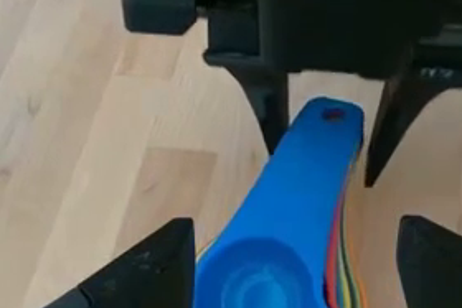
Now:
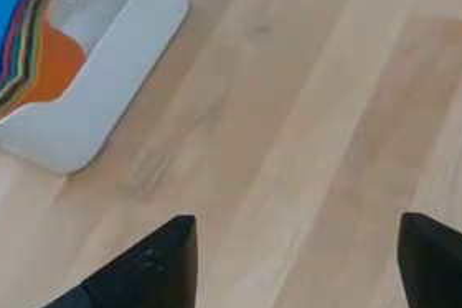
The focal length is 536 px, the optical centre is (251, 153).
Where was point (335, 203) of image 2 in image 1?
out of view
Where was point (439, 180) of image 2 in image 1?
out of view
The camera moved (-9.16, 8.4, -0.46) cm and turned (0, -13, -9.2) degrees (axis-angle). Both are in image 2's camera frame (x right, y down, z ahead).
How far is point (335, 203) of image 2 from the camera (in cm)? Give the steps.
In image 1: out of view, so can't triangulate
Depth: about 30.8 cm
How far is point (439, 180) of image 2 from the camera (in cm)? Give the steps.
In image 1: out of view, so can't triangulate
Depth: about 29.3 cm
